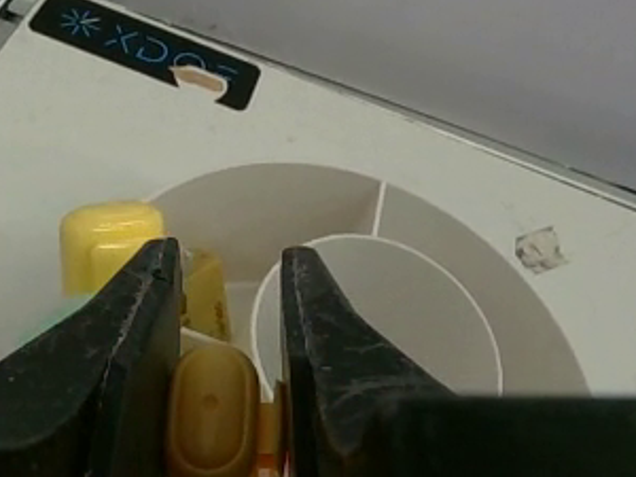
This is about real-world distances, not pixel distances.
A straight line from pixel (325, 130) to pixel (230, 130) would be 4.8 cm long.
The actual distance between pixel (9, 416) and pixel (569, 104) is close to 40.7 cm.
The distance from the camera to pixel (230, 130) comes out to 38.1 cm.
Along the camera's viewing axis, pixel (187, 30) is 44.0 cm out.
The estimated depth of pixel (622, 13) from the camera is 39.3 cm.
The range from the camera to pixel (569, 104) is 43.9 cm.
